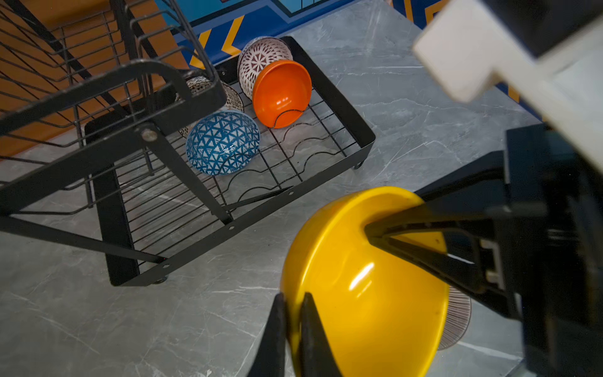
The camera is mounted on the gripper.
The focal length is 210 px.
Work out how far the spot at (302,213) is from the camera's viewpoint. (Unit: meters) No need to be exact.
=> It's roughly 0.36 meters from the lens.
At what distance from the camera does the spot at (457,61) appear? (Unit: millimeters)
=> 72 millimeters.
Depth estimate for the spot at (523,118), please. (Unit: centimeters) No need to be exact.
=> I'd estimate 42 centimeters.
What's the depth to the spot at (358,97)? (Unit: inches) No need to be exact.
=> Depth: 18 inches.
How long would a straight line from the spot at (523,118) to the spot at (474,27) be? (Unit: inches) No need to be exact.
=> Around 21 inches, point to point.
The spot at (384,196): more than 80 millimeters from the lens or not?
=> yes
